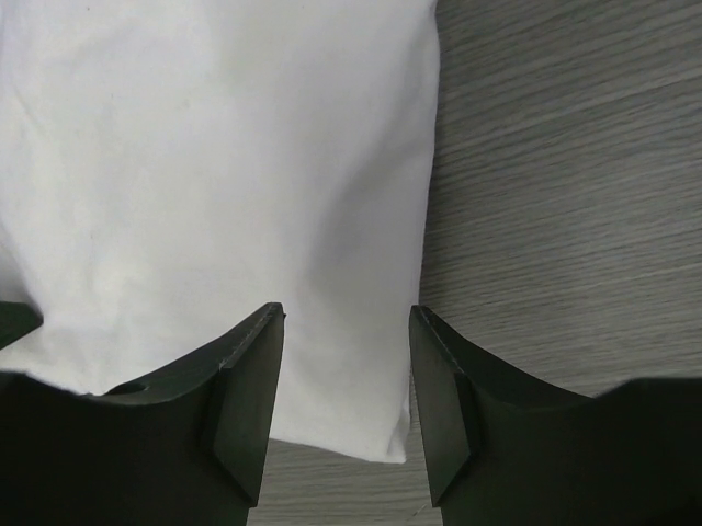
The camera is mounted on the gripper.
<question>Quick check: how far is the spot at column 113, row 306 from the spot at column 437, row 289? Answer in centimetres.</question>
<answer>14.7 cm</answer>
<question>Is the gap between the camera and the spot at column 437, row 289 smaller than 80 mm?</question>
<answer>no</answer>
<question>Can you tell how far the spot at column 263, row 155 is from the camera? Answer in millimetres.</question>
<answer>171 mm</answer>
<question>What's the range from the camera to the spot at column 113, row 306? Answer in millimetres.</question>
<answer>197 mm</answer>
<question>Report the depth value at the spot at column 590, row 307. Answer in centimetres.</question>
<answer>16.4 cm</answer>
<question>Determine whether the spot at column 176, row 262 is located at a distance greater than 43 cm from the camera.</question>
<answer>no</answer>
